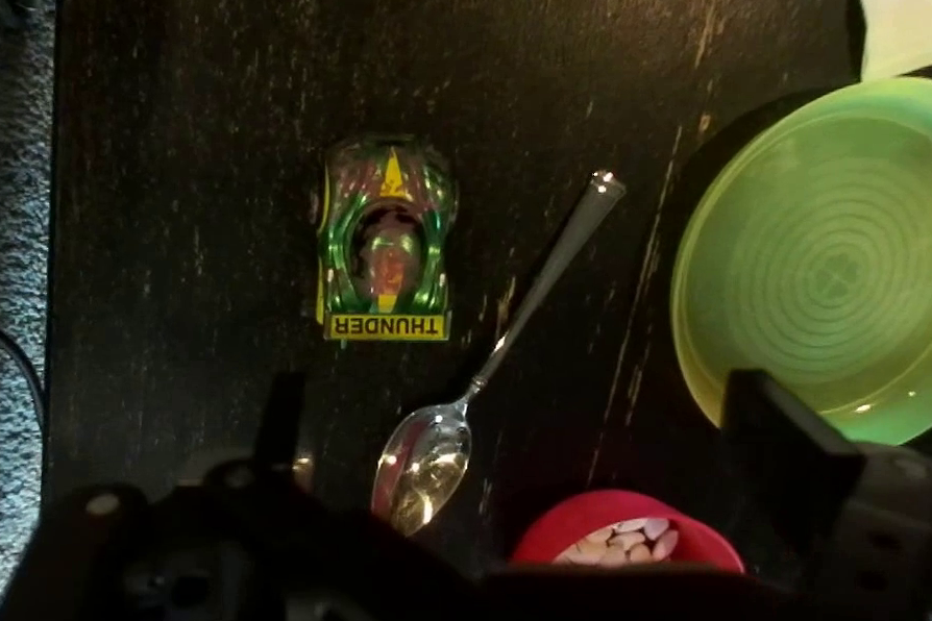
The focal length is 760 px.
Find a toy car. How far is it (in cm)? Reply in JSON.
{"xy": [388, 212], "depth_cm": 29.4}
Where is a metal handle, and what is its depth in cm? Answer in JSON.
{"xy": [602, 194], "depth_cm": 34.8}
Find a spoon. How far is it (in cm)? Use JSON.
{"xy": [425, 454], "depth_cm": 35.8}
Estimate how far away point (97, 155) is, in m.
0.312
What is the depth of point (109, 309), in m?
0.331
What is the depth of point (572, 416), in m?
0.383
